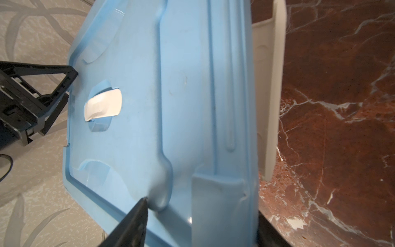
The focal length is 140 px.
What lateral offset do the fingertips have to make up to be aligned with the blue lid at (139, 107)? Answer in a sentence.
Centering the tool tip on the blue lid at (139, 107) calls for a sideways translation of 4.1 cm to the left.
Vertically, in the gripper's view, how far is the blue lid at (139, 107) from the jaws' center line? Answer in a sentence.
Relative to where the jaws point in the wrist view, the blue lid at (139, 107) is 4.9 cm up.
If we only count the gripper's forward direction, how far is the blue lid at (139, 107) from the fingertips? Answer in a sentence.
Ignoring sideways offset, the blue lid at (139, 107) is ahead of the fingertips along the gripper's axis by 4.4 cm.
